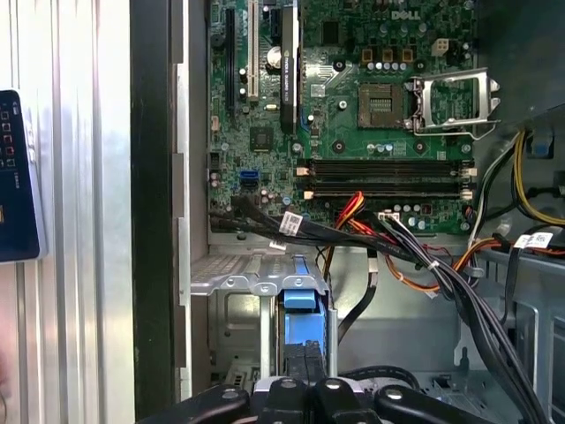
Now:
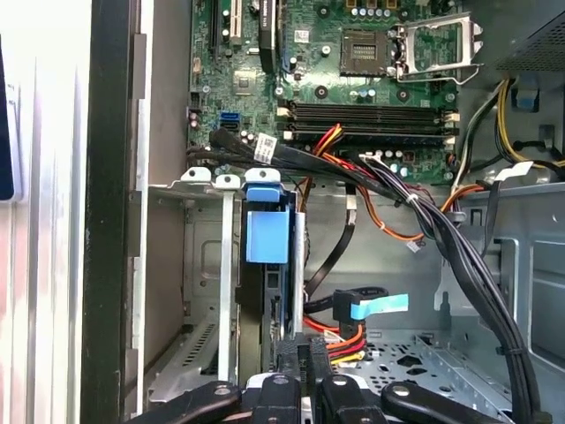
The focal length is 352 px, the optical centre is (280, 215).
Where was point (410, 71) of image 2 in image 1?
[427, 125]
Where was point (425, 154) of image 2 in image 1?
[442, 205]
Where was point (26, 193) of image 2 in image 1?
[51, 250]
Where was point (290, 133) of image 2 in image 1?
[310, 193]
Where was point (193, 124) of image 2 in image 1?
[214, 184]
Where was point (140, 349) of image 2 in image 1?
out of view
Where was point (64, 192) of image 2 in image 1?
[88, 247]
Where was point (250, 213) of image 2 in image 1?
[287, 316]
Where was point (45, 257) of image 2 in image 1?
[73, 311]
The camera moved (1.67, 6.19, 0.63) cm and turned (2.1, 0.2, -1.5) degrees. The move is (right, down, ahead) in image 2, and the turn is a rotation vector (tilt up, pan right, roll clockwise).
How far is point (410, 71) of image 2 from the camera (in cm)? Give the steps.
Match in image 1: (427, 125)
Lens distortion: small
Corrected for the turn = (427, 125) rotated by (-2.1, -0.2, 1.5) degrees = (426, 143)
Parallax in y = 143 − 71 = 72 px
Pixels from centre = 143 − 215 = -72 px
Depth = (focal length × move down − pixels from centre × move ahead) / parallax = (352 × 6.19 − (-72) × 0.63) / 72 = (2178.88 − (-45.36)) / 72 = 2224.24 / 72 = 30.9 cm
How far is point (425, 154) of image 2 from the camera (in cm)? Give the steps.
Match in image 1: (442, 205)
Lens distortion: small
Corrected for the turn = (442, 205) rotated by (-2.1, -0.2, 1.5) degrees = (441, 222)
Parallax in y = 222 − 154 = 68 px
Pixels from centre = 222 − 215 = 7 px
Depth = (focal length × move down − pixels from centre × move ahead) / parallax = (352 × 6.19 − 7 × 0.63) / 68 = (2178.88 − 4.41) / 68 = 2174.47 / 68 = 32.0 cm
